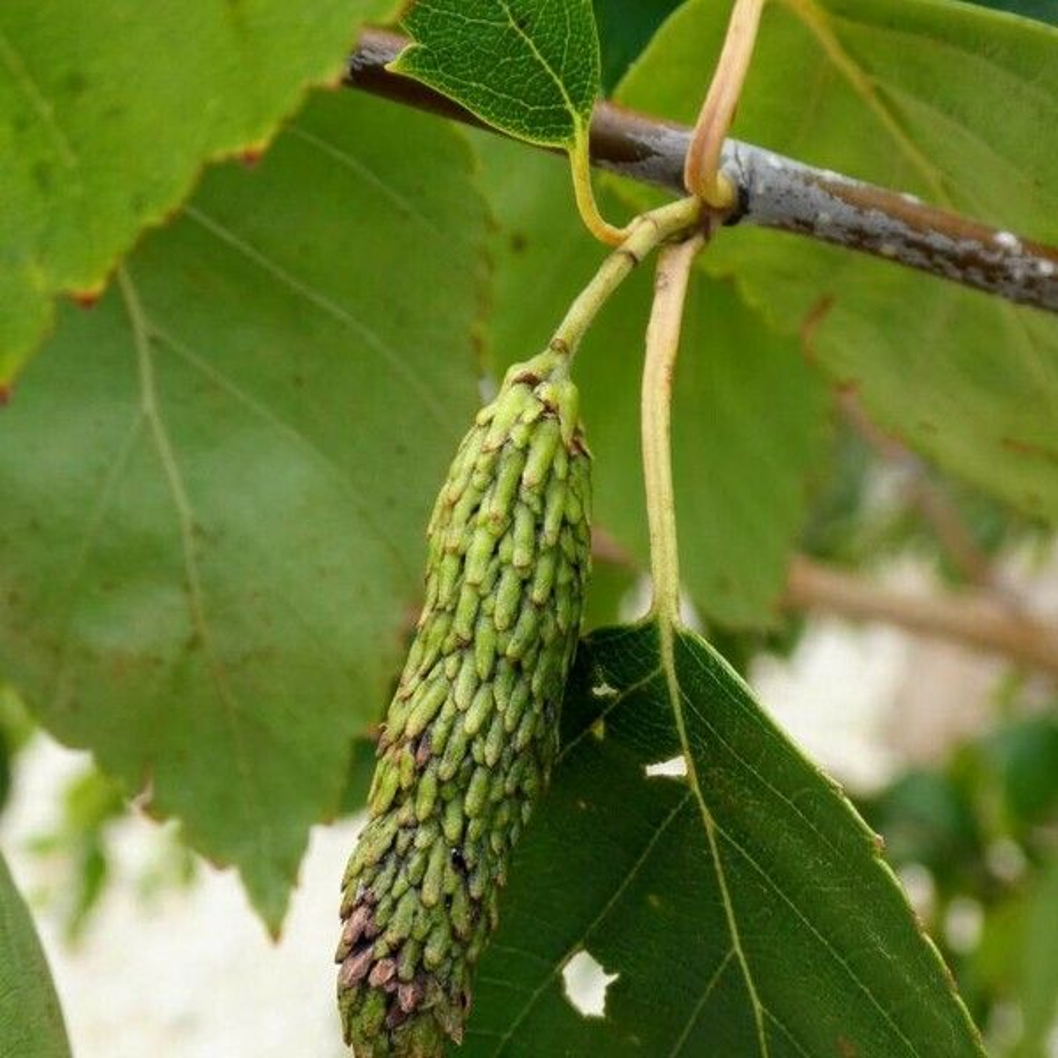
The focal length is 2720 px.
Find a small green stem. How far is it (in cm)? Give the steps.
Location: (663, 420)
Endpoints: (663, 625), (670, 247)
Span in the image = √((670 − 663)² + (625 − 247)²) = 378 px
Actual span ≈ 1.7 cm
Distance = focal length × actual span ÷ span in the image = 2720 × 1.7 ÷ 378 = 12.2 cm
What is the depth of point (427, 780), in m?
0.117
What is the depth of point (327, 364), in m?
0.158
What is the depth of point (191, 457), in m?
0.159
